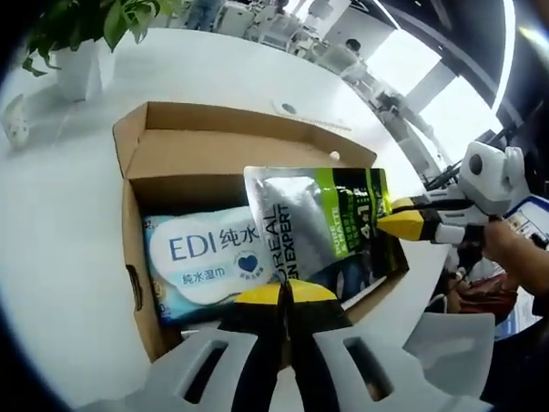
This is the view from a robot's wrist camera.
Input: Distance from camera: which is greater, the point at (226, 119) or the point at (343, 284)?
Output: The point at (226, 119)
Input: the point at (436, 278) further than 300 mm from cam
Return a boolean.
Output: True
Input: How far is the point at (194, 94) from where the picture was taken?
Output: 311 mm
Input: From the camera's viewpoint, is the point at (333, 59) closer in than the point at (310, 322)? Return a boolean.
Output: False
